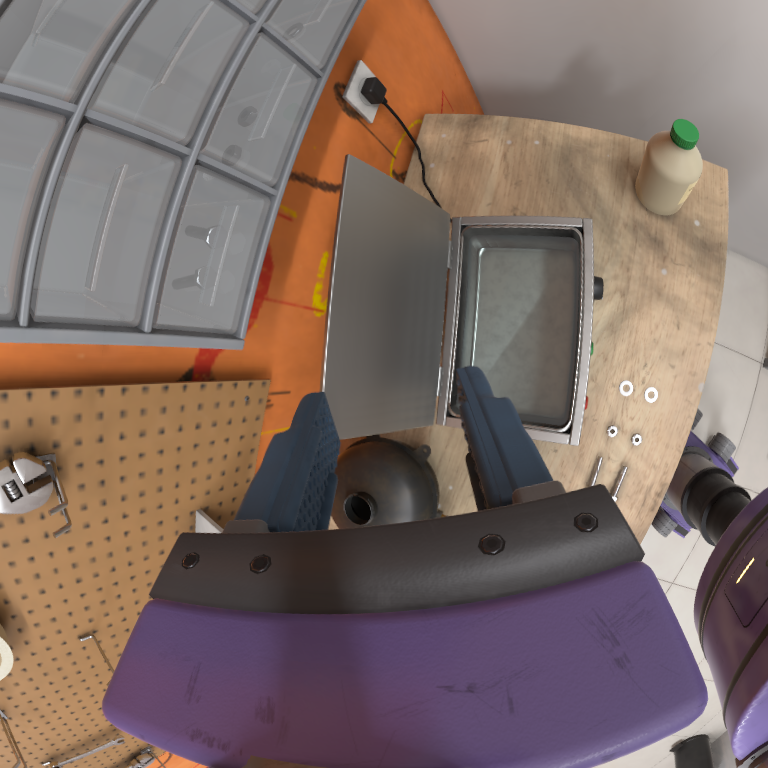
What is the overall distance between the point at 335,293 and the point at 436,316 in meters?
0.15

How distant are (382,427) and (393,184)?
25.5cm

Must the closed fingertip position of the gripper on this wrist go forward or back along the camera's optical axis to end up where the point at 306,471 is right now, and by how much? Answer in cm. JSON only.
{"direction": "back", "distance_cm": 4.8}

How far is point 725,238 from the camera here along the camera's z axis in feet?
1.21

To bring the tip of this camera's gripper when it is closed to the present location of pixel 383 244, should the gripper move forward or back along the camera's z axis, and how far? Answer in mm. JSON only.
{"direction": "forward", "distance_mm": 184}

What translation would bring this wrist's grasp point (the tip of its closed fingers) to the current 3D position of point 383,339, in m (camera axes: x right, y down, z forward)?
(-0.005, -0.054, 0.200)

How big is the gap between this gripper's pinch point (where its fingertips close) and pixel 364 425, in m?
0.20

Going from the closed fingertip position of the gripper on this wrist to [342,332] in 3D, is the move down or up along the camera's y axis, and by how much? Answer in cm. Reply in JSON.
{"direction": "up", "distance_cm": 5.6}

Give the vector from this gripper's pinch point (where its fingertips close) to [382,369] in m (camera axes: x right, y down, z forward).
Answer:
(-0.006, -0.025, 0.204)

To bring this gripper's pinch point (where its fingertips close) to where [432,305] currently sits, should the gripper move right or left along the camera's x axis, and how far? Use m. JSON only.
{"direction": "right", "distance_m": 0.051}

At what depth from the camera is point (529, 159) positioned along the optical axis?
1.710ft

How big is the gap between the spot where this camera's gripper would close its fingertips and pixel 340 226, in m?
0.21

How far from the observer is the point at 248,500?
3.66 inches

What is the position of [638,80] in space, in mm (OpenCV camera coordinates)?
(583, -695, 459)

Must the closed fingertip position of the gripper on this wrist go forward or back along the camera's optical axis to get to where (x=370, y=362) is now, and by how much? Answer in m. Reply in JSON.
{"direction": "forward", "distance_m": 0.191}

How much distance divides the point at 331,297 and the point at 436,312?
0.517 feet

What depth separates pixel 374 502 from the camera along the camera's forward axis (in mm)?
552

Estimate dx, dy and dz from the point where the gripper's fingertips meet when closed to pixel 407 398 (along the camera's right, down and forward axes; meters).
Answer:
(0.021, 0.006, 0.240)

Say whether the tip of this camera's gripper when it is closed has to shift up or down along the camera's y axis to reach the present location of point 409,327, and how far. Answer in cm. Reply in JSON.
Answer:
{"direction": "up", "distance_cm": 7.1}

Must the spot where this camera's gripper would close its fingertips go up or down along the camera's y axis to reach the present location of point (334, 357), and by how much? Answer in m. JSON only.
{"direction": "up", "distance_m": 0.033}
